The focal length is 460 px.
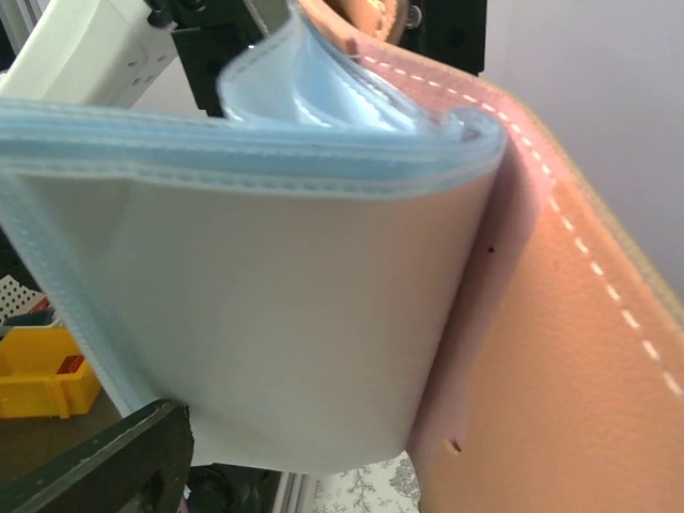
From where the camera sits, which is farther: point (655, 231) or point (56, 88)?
point (655, 231)

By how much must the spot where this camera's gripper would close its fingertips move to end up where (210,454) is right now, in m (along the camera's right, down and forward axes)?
(-0.042, 0.012, 0.016)

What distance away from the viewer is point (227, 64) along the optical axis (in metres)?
0.155

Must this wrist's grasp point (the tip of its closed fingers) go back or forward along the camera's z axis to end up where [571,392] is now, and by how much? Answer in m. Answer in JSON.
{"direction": "back", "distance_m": 0.044}

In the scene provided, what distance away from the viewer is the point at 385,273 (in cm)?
6.7

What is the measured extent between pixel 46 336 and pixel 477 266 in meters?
0.861

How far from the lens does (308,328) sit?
7.6cm

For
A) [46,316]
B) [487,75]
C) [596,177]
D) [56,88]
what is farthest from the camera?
[46,316]

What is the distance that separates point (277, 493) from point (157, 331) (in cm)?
54.5

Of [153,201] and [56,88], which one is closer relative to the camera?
[153,201]

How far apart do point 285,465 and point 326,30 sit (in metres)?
0.093

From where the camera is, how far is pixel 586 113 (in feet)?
1.854

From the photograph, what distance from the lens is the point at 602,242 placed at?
0.044 m

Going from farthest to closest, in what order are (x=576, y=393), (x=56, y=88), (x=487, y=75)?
(x=487, y=75)
(x=56, y=88)
(x=576, y=393)

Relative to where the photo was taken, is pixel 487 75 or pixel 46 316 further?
pixel 46 316

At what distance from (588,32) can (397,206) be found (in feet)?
1.998

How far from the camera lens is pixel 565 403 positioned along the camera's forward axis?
51 mm

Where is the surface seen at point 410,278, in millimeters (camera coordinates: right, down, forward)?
(10, 3, 68)

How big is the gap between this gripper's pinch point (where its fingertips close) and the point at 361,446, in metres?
0.013

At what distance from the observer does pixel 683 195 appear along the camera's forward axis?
0.595 meters

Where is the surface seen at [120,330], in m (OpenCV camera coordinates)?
(-0.038, 0.013, 0.082)

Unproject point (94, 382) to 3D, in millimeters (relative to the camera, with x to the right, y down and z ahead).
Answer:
(-367, 188, 719)

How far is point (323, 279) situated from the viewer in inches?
2.68

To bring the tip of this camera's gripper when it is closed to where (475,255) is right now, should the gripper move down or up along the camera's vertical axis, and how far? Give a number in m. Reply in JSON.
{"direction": "up", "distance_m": 0.035}

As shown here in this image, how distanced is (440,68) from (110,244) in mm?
52

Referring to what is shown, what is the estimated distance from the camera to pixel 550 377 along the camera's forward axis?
53 mm

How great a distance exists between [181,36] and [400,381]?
0.420 feet
